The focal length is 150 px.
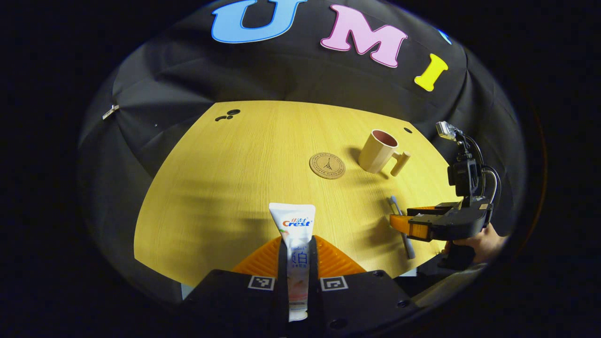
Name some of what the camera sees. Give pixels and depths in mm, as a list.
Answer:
- toothpaste (294,253): 113 mm

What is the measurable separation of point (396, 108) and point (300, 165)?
0.68 meters

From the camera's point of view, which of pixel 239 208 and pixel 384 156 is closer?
pixel 239 208

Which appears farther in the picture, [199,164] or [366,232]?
[199,164]

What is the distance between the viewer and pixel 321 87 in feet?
1.79

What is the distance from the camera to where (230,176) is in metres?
0.32

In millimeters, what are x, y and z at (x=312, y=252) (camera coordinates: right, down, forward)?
(10, 72, 105)

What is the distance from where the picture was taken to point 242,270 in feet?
0.25

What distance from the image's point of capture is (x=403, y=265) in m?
0.21

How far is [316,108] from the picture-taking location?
0.61 metres

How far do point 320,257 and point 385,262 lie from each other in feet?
0.76

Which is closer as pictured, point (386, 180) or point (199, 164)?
point (199, 164)

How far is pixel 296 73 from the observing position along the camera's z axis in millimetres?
481

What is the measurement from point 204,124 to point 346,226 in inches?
22.81

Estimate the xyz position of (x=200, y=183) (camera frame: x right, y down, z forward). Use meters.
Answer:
(-0.229, 0.024, 0.289)

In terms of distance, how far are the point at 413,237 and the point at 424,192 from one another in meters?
0.27

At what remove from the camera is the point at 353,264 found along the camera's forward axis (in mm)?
84

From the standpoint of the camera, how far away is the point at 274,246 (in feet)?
0.38
